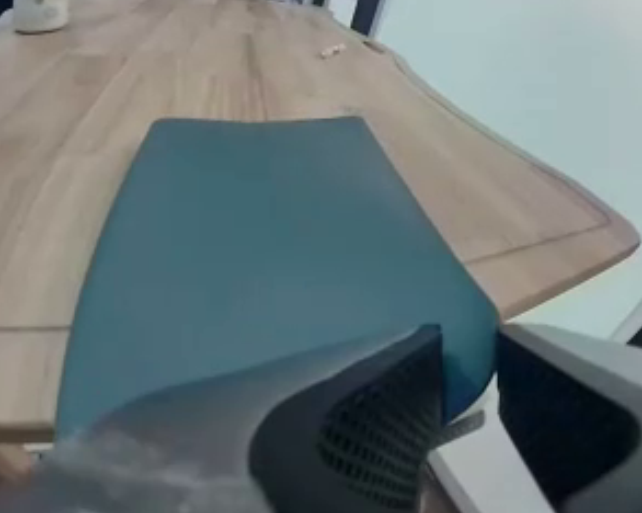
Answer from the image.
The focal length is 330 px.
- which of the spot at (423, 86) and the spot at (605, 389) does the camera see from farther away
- the spot at (423, 86)
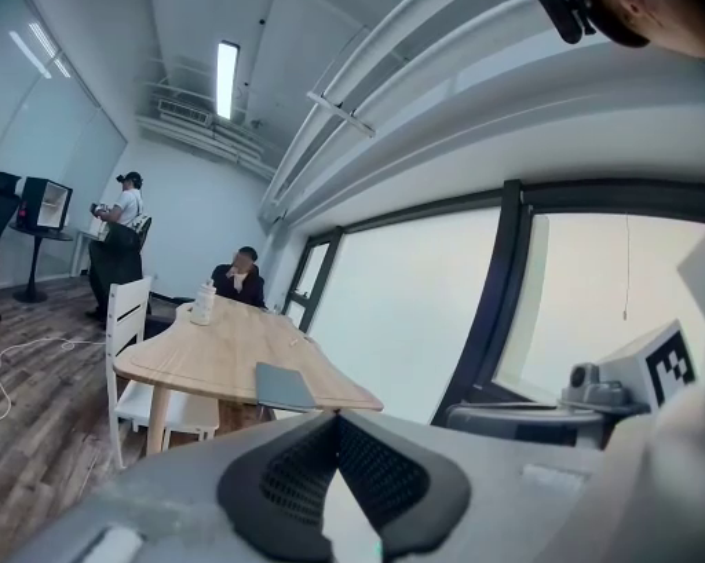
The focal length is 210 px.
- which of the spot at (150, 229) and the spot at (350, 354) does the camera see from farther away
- the spot at (150, 229)
